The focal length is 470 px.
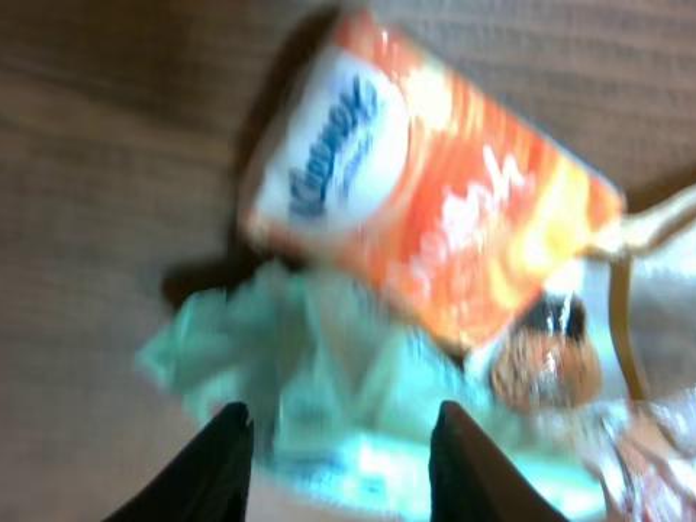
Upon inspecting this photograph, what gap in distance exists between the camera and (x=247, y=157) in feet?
0.380

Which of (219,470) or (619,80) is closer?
(219,470)

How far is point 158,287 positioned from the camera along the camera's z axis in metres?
0.131

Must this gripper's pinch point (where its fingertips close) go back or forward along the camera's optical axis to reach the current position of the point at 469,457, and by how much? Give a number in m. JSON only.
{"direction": "back", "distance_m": 0.018}

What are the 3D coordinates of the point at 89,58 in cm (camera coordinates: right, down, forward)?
(-5.7, -4.5, 10.0)

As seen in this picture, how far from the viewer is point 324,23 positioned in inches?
4.07

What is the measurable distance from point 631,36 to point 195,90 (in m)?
0.103

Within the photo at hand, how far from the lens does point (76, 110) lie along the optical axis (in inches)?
4.13

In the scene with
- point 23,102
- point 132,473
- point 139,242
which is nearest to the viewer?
point 23,102

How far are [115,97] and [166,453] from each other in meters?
0.124

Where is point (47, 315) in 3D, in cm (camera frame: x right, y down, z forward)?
(-8.7, 1.6, 13.1)

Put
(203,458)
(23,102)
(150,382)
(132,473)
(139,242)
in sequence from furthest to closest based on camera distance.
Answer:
(132,473)
(150,382)
(139,242)
(23,102)
(203,458)

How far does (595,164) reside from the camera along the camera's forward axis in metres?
0.130

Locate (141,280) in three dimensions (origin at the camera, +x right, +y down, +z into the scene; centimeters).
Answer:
(-5.8, 0.5, 12.9)

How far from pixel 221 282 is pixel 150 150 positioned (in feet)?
0.134

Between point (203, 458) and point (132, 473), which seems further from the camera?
point (132, 473)

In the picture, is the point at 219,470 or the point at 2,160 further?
the point at 2,160

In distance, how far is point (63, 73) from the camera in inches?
3.96

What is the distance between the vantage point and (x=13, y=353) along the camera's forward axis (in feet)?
0.447

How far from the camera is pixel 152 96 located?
0.106m

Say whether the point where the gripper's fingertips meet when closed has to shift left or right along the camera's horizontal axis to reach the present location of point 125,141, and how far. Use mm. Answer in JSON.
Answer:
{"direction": "left", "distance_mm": 47}

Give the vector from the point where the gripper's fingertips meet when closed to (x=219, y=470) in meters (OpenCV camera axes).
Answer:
(-0.013, -0.002, -0.024)

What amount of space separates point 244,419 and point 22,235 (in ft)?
0.267

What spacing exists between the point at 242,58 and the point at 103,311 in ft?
0.268

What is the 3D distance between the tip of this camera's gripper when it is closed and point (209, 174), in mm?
66

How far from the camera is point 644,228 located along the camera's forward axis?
0.141 m

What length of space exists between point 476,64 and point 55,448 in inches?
7.08
